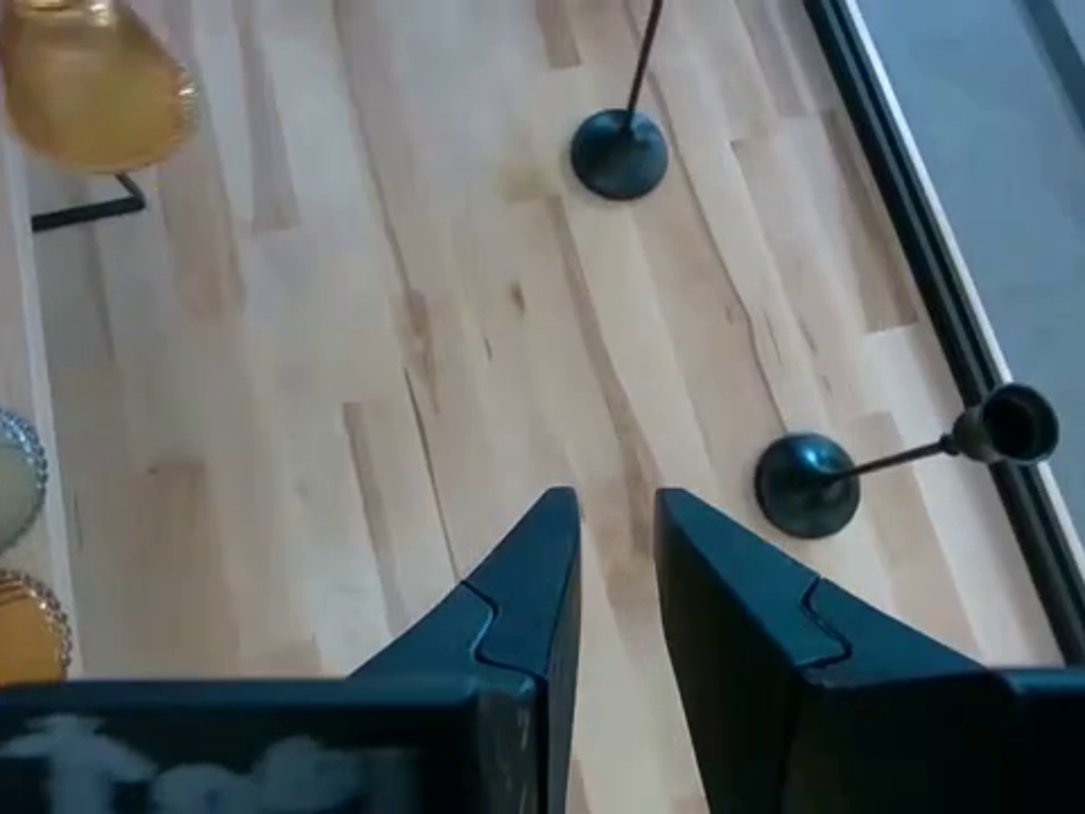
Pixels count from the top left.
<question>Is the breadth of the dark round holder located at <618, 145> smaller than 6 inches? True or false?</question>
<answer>True</answer>
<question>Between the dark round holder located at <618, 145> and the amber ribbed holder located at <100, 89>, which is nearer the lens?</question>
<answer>The amber ribbed holder</answer>
